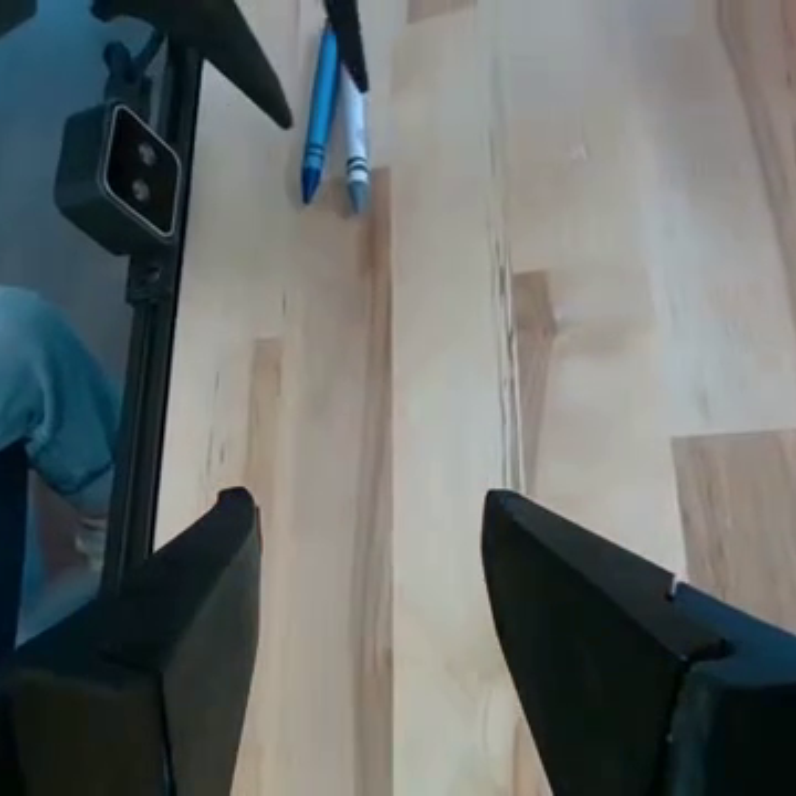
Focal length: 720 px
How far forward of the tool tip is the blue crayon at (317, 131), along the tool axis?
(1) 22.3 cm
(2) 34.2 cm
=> 1
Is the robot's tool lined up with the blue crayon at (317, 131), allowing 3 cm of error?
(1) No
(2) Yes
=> 1
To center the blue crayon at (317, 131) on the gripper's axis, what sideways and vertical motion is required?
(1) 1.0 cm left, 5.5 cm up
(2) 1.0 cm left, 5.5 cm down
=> 1
